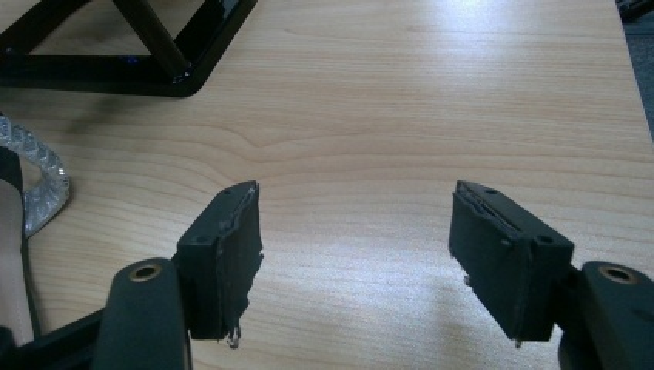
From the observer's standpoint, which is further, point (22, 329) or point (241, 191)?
point (22, 329)

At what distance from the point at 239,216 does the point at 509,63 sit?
183 millimetres

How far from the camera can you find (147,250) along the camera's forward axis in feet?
0.573

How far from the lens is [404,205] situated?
159 mm

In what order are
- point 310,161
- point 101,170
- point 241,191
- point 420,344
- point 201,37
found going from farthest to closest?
point 201,37 > point 101,170 > point 310,161 > point 420,344 > point 241,191

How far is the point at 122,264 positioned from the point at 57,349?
0.415 ft

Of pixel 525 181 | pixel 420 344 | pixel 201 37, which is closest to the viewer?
pixel 420 344

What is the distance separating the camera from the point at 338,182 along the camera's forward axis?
0.567 ft

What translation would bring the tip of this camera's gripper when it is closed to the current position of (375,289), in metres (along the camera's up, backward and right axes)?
(-0.038, -0.029, 0.012)

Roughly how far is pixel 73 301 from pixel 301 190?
0.421 ft

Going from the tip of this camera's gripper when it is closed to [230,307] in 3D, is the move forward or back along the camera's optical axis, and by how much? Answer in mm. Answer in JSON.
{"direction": "back", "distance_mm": 37}

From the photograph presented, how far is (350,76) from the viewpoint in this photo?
21.2 centimetres

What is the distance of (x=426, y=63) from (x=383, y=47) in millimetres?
33

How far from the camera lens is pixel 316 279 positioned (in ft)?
0.488

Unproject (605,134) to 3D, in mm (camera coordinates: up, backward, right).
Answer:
(23, -157, 131)

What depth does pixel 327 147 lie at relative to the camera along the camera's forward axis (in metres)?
0.186

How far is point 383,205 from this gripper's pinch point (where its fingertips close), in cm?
5.2

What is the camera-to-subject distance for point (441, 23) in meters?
0.220

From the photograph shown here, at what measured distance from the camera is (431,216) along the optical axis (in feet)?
0.503

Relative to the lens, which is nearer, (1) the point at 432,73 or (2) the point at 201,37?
(1) the point at 432,73

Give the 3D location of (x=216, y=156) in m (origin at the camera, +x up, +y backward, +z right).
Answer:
(0.017, -0.199, -0.065)

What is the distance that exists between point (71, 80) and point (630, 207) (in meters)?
0.364

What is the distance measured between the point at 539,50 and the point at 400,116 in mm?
90

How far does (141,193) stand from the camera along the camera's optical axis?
19.7 centimetres

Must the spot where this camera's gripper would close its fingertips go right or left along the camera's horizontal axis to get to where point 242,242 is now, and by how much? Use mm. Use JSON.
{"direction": "left", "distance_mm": 29}

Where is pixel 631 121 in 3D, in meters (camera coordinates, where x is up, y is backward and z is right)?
(0.030, -0.158, 0.144)

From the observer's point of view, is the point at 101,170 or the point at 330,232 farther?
the point at 101,170
